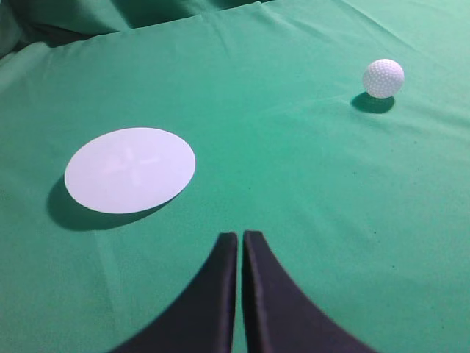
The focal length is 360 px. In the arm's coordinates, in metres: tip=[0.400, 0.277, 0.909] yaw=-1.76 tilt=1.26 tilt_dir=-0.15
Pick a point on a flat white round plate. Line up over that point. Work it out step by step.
Flat white round plate: at (130, 169)
Going straight down, the gripper lands: below the image
Error right in the image ≈ -0.118 m
Error up in the image ≈ 0.188 m
Image right, in the arm's axes = (cos(yaw), sin(yaw)) = (cos(-1.76), sin(-1.76)) = (-0.188, -0.982)
Image up, in the arm's axes = (-sin(yaw), cos(yaw)) = (0.982, -0.188)
Move = error right × image right + error up × image up = -0.118 × (-0.188, -0.982) + 0.188 × (0.982, -0.188) = (0.207, 0.081) m
Goal = tip + move = (0.400, 0.277) + (0.207, 0.081) = (0.607, 0.358) m
Distance to move = √(0.207² + 0.081²) = 0.222 m
Already lined up (within 0.02 m)? 0.222 ≥ 0.02, so no
